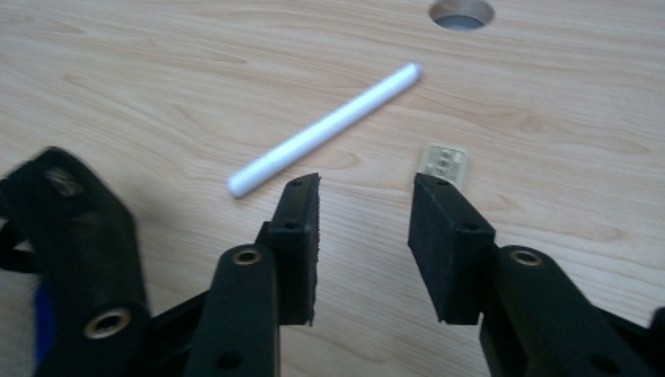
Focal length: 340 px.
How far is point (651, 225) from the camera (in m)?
0.161
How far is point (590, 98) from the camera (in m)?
0.208
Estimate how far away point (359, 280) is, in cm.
16.1
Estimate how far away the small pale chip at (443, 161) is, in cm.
17.0
